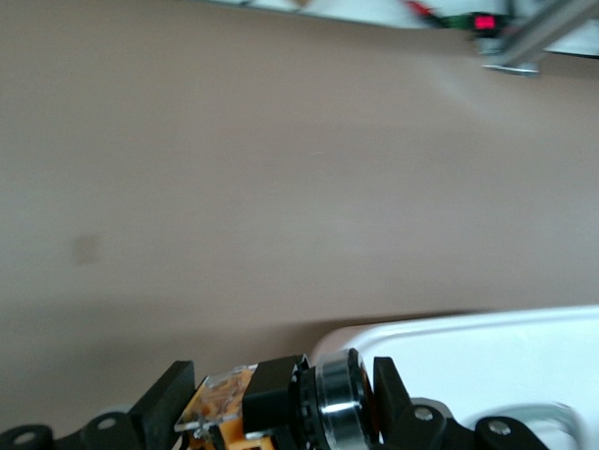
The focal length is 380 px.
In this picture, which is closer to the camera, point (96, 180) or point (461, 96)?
point (96, 180)

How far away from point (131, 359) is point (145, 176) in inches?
7.37

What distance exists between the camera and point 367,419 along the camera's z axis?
4.83 inches

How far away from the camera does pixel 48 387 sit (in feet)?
1.21

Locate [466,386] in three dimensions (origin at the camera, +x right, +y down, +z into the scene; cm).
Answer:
(12.9, 12.5, 28.8)

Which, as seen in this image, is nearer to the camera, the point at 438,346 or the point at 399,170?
the point at 438,346

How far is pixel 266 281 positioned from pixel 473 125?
1.084ft

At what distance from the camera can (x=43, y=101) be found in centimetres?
38.7

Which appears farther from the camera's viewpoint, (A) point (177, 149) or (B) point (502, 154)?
(B) point (502, 154)

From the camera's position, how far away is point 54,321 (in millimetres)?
373

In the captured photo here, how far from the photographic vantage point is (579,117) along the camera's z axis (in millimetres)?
523

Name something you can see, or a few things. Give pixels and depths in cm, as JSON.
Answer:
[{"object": "switch", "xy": [284, 413], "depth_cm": 12.1}]

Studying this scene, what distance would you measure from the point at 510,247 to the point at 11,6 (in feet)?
2.03

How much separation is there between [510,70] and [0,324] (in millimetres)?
655

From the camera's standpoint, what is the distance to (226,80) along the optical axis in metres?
0.42

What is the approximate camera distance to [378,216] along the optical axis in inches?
17.69

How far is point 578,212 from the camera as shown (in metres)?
0.51

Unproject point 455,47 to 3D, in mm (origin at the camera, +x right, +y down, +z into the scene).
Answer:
(202, -231, 489)
